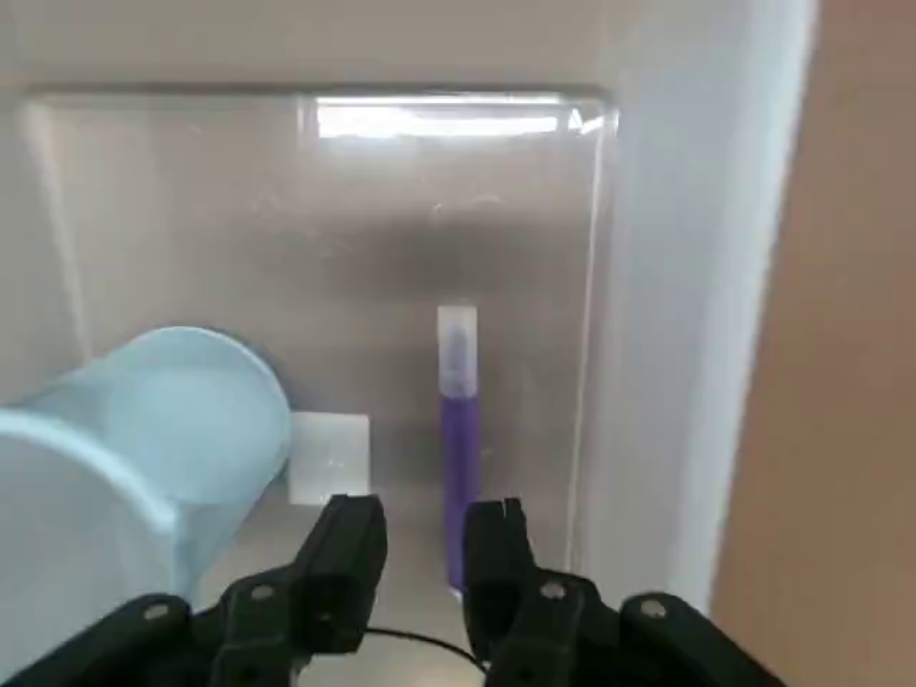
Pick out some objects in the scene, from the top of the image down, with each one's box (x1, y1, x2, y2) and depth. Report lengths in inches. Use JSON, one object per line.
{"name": "clear plastic tray", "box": [29, 90, 615, 617], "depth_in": 8.6}
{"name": "purple marker", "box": [438, 305, 479, 591], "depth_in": 8.9}
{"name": "light blue plastic cup", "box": [0, 326, 291, 678], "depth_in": 5.4}
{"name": "white square block", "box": [288, 412, 371, 505], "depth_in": 9.6}

